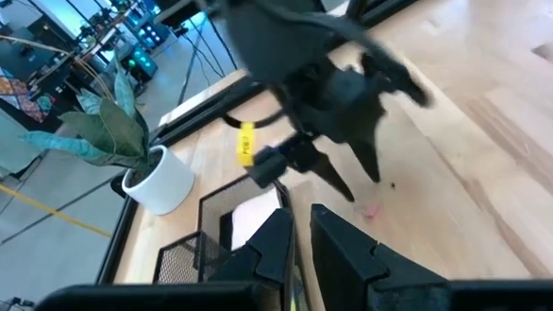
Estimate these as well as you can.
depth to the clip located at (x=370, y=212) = 31.8 cm
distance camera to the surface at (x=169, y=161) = 50.1 cm
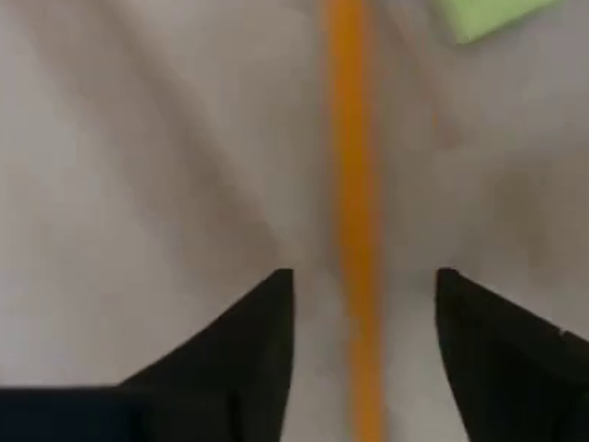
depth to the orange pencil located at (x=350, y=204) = 11.2 cm
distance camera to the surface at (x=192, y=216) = 12.0 cm
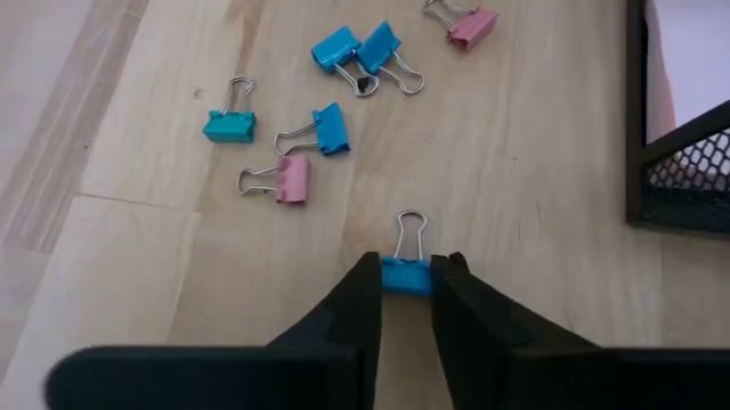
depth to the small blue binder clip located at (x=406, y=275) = 10.0 cm
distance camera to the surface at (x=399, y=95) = 11.2 cm
